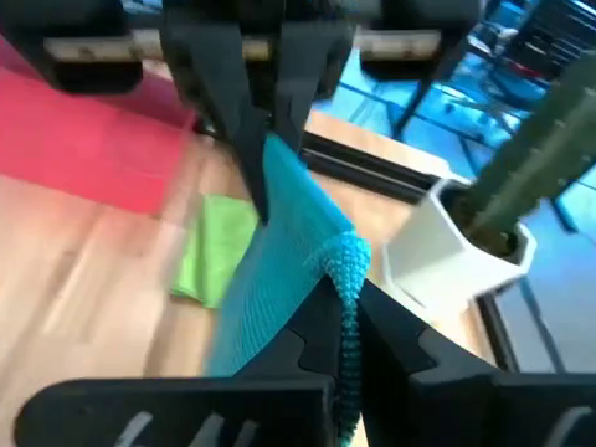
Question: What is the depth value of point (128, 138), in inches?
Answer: Depth: 19 in.

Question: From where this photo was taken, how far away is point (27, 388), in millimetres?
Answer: Approximately 298 mm.

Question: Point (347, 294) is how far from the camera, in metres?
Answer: Approximately 0.09 m.

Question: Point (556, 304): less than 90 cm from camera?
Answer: no

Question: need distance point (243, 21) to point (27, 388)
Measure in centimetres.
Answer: I'd say 30 cm.

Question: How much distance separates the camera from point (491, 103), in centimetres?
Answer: That's 224 cm.

